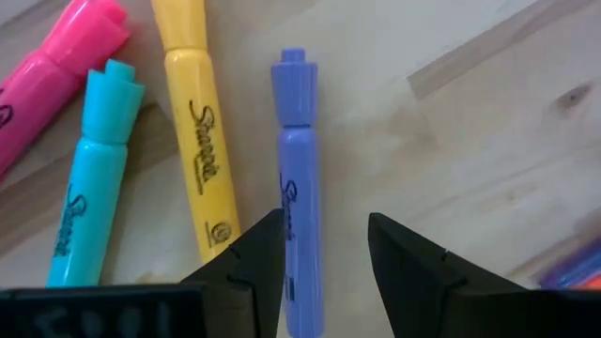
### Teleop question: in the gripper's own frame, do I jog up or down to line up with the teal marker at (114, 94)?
up

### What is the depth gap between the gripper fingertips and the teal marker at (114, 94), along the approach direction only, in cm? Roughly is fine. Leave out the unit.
1

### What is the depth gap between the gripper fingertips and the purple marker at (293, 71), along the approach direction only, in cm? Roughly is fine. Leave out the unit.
2

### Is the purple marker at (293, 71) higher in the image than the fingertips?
yes

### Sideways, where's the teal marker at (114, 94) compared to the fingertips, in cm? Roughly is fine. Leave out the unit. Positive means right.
-8

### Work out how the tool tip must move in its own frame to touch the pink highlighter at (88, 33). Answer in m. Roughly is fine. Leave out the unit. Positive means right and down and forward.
[-0.08, -0.06, 0.01]

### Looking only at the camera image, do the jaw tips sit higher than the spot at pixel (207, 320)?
yes

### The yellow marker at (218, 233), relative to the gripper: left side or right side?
left

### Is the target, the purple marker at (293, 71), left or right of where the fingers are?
left

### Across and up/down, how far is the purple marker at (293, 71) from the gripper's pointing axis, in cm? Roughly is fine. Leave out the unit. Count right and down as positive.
[-1, -5]

